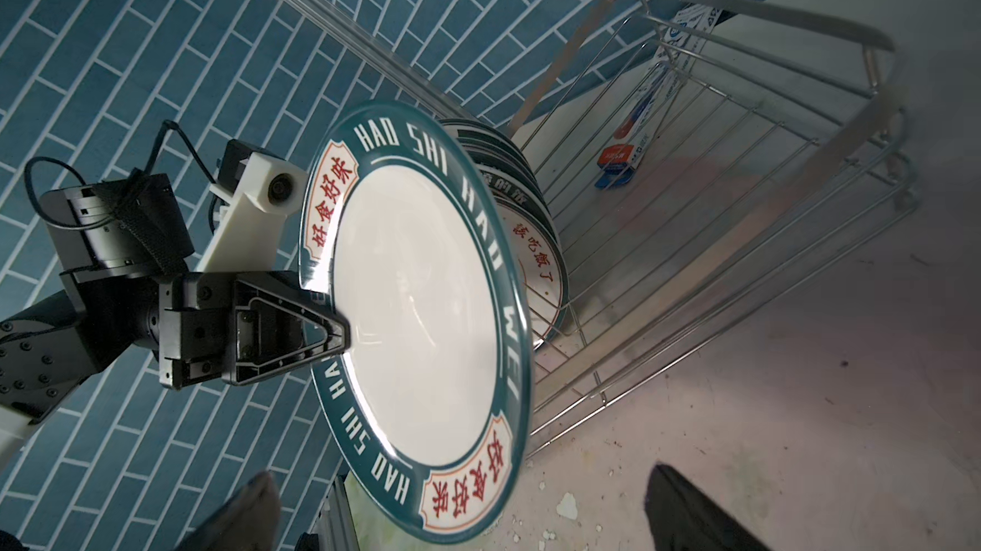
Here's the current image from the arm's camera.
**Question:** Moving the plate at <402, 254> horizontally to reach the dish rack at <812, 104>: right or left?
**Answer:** right

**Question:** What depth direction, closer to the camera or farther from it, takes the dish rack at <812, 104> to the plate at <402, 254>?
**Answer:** closer

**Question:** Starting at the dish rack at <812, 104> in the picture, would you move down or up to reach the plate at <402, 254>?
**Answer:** down

